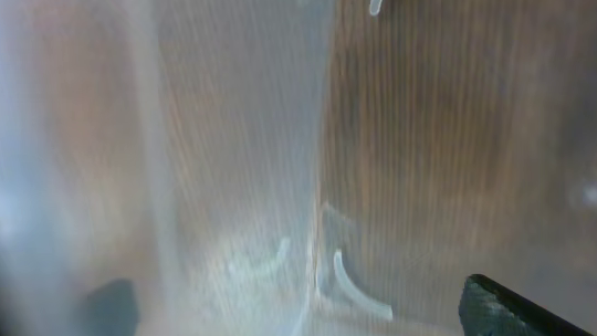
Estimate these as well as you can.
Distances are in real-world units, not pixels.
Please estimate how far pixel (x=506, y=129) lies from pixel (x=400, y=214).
Approx. 46 mm
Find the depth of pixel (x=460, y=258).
Approx. 135 mm
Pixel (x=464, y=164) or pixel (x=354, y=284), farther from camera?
Pixel (x=354, y=284)
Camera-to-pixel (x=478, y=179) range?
Approx. 121 mm
